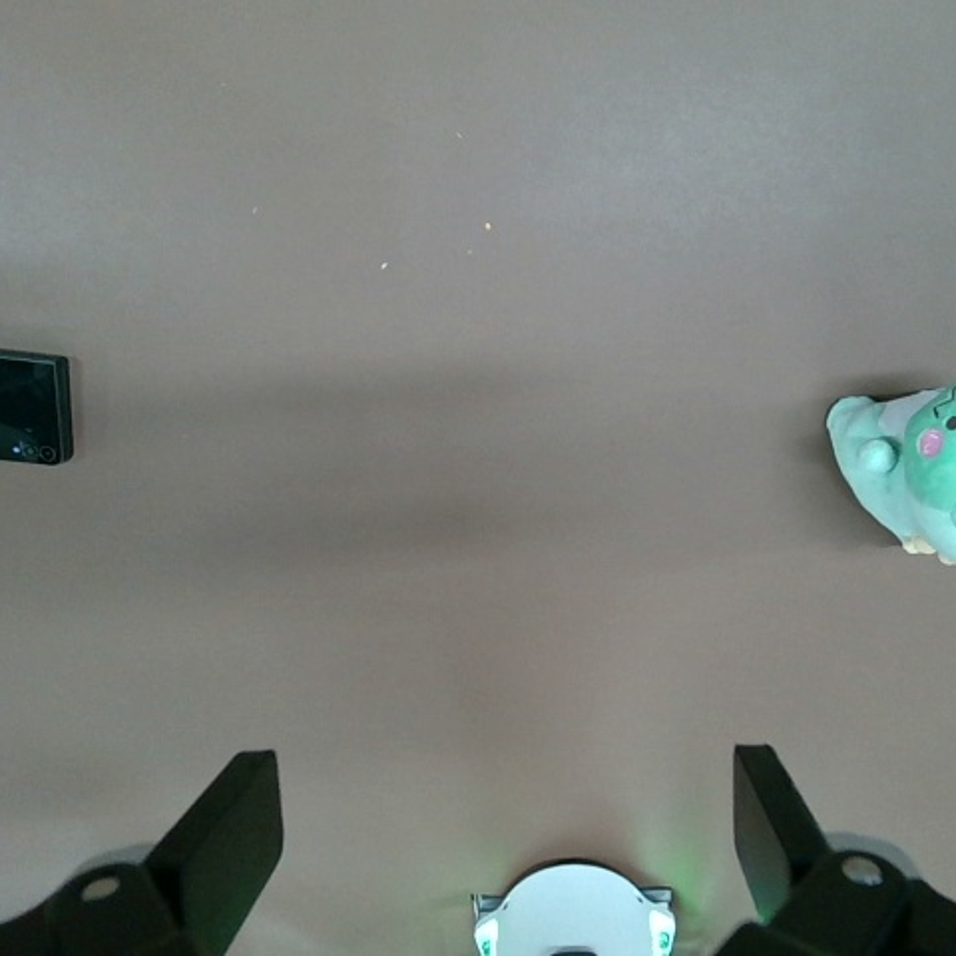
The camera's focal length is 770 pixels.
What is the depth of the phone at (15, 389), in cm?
58.8
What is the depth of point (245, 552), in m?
0.62
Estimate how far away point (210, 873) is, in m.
0.12
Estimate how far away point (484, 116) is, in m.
0.53
